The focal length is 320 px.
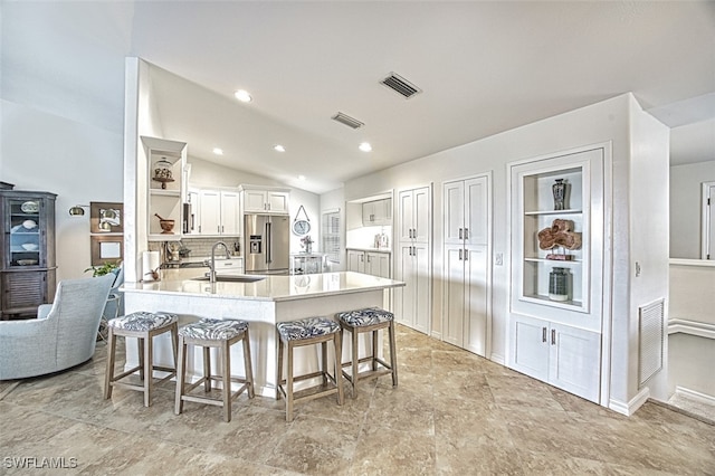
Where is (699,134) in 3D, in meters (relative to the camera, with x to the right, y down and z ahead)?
(3.62, -1.09, 3.36)

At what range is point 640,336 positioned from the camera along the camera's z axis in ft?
8.23

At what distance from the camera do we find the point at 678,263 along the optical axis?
410 cm

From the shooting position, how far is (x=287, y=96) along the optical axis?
313 centimetres

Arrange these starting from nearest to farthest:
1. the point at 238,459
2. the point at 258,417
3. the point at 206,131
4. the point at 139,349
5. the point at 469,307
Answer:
the point at 238,459, the point at 258,417, the point at 139,349, the point at 469,307, the point at 206,131

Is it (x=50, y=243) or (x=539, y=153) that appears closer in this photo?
(x=539, y=153)

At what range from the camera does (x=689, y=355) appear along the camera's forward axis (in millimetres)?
4020

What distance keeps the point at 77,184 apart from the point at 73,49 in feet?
10.3

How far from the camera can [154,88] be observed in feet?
11.2

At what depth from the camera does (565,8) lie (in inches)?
68.1

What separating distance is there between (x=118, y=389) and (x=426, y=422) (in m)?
2.55

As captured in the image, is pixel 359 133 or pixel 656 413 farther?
pixel 359 133

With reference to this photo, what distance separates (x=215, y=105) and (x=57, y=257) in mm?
3881

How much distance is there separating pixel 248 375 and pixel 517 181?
9.79 ft

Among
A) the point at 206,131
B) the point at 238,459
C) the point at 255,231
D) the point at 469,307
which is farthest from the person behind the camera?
the point at 255,231

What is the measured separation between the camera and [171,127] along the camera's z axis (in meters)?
4.56

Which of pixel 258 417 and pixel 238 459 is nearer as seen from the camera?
pixel 238 459

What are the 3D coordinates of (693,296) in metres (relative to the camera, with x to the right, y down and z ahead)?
(4.27, 0.75, 4.04)

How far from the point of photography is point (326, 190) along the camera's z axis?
7.41m

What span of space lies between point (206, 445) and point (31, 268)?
15.4 feet

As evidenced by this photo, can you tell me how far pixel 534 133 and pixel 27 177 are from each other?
7005mm

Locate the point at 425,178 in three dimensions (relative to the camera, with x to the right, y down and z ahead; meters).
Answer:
(0.91, -0.81, 4.30)

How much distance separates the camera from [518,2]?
5.68 ft
